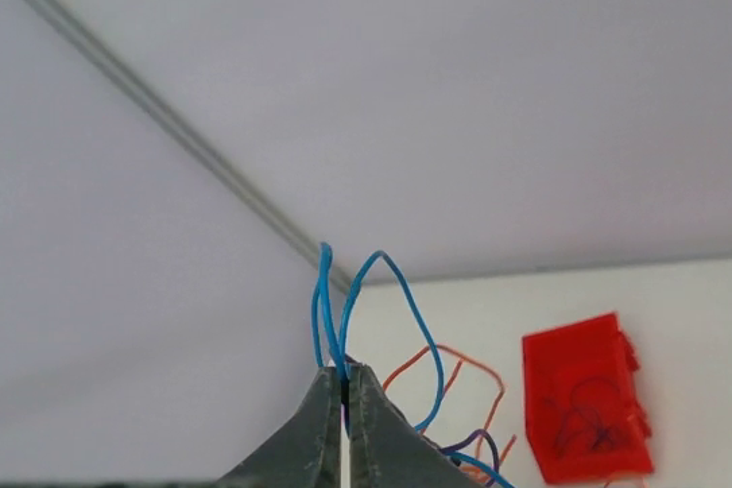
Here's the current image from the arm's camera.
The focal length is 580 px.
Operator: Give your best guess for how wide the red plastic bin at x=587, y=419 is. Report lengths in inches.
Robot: 4.7 in
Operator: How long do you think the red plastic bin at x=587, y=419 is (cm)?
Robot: 18.2 cm
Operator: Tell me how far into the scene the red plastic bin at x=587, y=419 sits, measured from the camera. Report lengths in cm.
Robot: 70.8 cm
